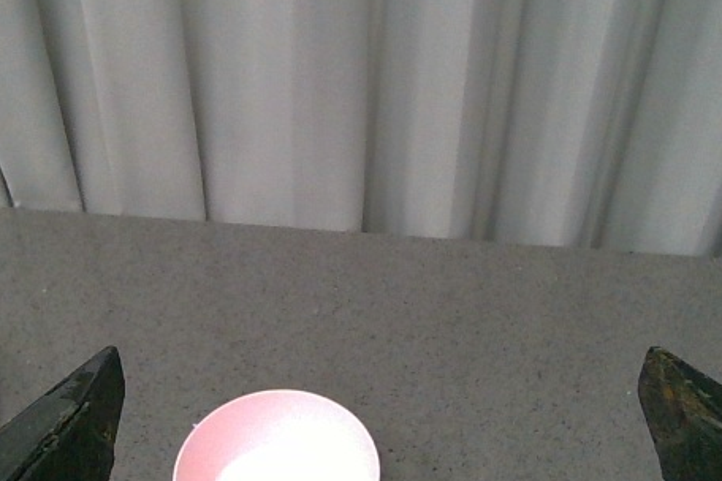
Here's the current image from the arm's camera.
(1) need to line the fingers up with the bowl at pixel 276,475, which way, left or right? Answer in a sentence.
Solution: With respect to the fingers, the bowl at pixel 276,475 is located on the left.
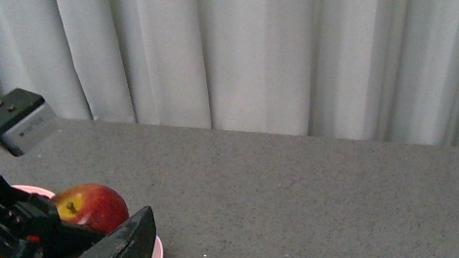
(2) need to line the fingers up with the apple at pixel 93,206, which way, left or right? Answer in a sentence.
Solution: With respect to the fingers, the apple at pixel 93,206 is located on the left.
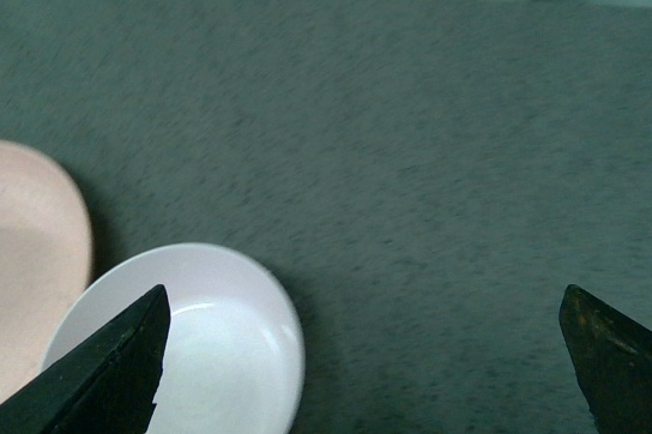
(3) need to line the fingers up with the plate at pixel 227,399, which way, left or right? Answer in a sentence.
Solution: With respect to the fingers, the plate at pixel 227,399 is located on the left.
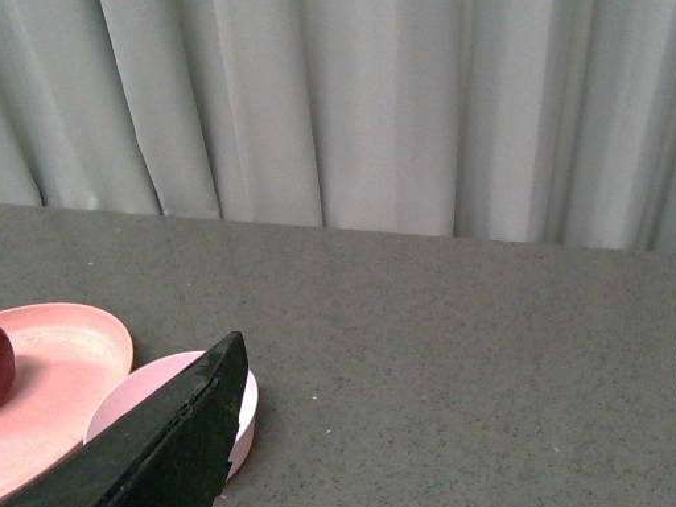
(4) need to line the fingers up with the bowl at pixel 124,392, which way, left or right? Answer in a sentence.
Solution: With respect to the fingers, the bowl at pixel 124,392 is located on the left.
